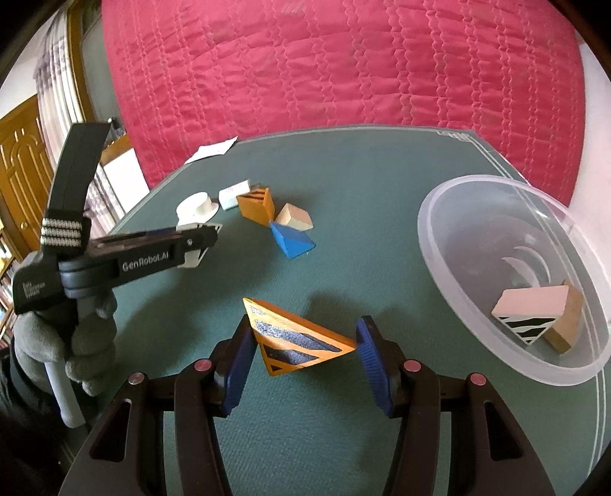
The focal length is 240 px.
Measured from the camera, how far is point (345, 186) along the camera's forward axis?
284mm

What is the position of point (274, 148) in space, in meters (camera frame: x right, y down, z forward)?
(-0.069, -0.238, 0.464)

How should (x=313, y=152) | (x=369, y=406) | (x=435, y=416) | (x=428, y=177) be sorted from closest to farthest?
(x=435, y=416)
(x=369, y=406)
(x=428, y=177)
(x=313, y=152)

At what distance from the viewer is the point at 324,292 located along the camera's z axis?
0.570 ft

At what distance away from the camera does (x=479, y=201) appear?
0.193 metres

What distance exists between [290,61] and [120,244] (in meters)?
0.603

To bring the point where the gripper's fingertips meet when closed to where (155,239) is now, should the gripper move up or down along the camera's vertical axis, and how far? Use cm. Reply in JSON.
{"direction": "up", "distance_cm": 4.9}

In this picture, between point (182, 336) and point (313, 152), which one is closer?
point (182, 336)

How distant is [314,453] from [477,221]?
239mm

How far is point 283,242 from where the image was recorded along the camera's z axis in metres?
0.200

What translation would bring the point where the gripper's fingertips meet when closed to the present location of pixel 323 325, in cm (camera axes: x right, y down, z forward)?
(1.0, 0.8, 2.5)

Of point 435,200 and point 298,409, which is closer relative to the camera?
point 298,409

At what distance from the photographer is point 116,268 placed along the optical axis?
0.094 m

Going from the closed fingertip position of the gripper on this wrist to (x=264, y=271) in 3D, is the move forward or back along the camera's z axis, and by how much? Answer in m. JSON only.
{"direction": "forward", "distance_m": 0.073}

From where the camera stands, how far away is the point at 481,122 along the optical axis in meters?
0.407

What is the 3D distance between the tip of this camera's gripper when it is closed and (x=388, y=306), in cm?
6.1

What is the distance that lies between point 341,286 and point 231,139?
25.59 inches

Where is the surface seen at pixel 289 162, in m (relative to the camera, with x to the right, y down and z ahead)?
(-0.029, -0.164, 0.379)

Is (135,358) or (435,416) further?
(135,358)

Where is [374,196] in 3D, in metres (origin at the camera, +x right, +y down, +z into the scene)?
(0.077, -0.072, 0.256)

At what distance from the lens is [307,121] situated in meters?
0.551

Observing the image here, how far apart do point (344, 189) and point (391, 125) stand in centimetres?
33.8

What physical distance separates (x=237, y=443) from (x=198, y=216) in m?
0.267

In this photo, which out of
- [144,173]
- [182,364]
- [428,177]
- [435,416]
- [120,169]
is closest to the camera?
[435,416]

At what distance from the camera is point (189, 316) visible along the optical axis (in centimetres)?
18.0

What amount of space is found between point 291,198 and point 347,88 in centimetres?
41.3

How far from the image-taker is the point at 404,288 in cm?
16.2
